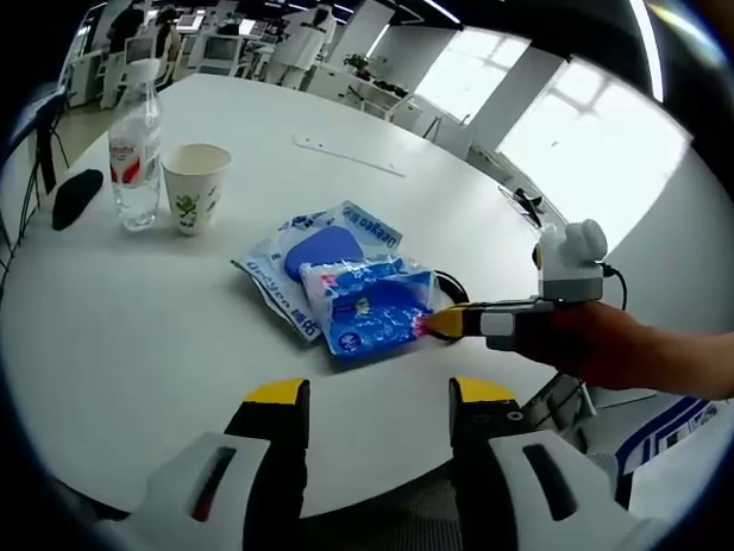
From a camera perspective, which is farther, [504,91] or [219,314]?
[504,91]

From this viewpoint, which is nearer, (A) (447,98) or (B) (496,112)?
(B) (496,112)

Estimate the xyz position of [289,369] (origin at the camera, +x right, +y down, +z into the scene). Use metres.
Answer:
(-0.065, 0.079, 0.193)

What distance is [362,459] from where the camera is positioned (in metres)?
0.167

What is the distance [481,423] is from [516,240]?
2.842 feet

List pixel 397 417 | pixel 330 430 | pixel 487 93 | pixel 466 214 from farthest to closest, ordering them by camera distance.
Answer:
1. pixel 487 93
2. pixel 466 214
3. pixel 397 417
4. pixel 330 430

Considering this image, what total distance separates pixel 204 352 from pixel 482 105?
3666mm

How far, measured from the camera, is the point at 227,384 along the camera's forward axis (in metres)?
0.160

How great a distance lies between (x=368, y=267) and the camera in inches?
10.41

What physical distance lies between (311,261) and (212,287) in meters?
0.109

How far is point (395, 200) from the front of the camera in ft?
1.569

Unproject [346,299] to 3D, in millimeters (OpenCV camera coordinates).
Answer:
(-19, 22, 234)

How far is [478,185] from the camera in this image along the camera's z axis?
102.8 centimetres

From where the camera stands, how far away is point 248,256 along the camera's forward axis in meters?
0.222

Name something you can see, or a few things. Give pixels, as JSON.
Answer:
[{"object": "broad white round counter", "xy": [135, 344]}]

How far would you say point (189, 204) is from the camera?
18.6 cm

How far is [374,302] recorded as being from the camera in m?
0.249

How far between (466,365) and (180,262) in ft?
1.135
